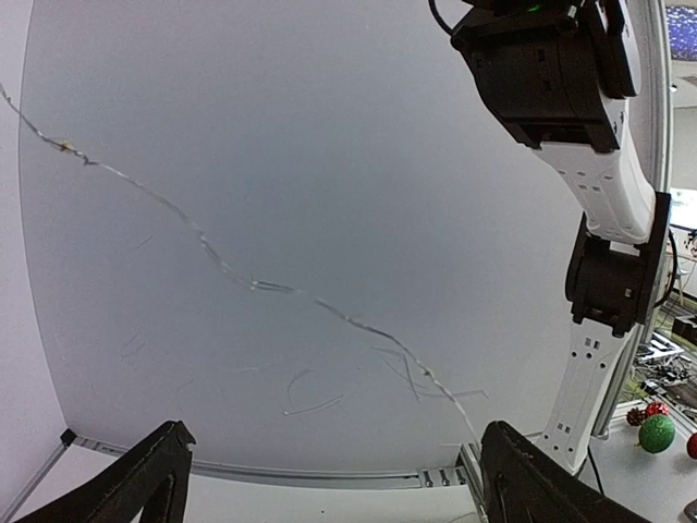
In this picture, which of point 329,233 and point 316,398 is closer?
point 329,233

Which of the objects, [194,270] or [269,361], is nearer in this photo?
[194,270]

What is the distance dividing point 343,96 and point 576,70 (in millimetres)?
344

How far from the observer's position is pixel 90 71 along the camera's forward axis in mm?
402

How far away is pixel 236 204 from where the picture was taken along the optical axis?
1.510ft

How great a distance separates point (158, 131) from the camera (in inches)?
16.98

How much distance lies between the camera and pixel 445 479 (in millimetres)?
539

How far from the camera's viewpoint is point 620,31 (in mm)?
103

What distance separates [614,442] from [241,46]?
93.5 centimetres

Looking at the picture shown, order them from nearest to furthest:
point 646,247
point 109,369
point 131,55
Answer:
point 646,247 → point 131,55 → point 109,369

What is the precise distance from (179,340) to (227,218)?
199 millimetres

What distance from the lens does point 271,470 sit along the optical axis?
1.850 feet

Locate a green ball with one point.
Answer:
(657, 433)

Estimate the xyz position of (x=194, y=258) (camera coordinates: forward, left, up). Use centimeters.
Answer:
(47.5, 19.4, -0.4)

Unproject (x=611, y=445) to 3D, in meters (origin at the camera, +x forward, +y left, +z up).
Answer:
(0.527, -0.538, -0.373)

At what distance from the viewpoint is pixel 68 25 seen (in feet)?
1.243

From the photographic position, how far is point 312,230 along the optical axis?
1.551 feet

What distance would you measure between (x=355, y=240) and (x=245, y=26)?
316mm
